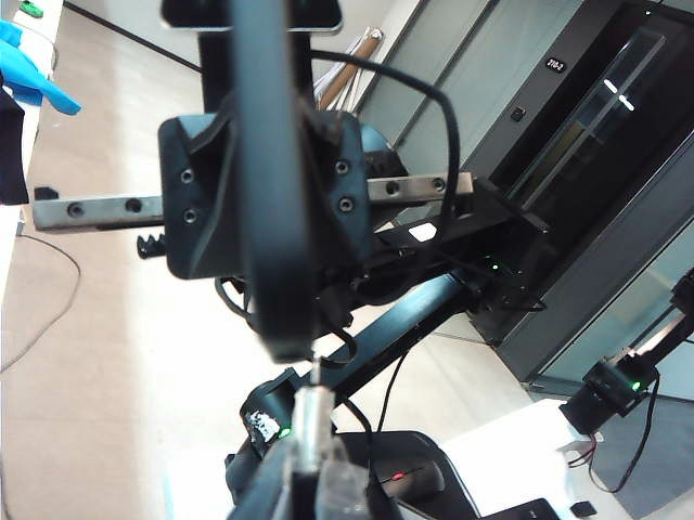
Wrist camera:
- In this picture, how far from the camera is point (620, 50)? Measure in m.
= 3.07
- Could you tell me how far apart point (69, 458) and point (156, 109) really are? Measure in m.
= 2.73
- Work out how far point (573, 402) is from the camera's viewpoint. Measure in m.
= 0.77
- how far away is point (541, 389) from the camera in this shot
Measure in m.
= 3.16
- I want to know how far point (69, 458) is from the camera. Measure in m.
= 1.22
